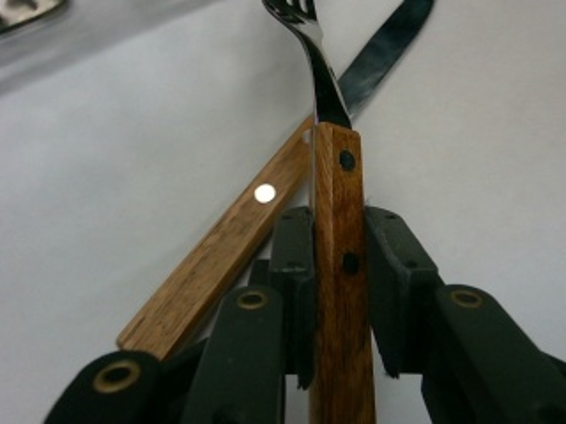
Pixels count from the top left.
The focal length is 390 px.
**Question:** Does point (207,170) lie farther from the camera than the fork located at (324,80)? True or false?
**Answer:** True.

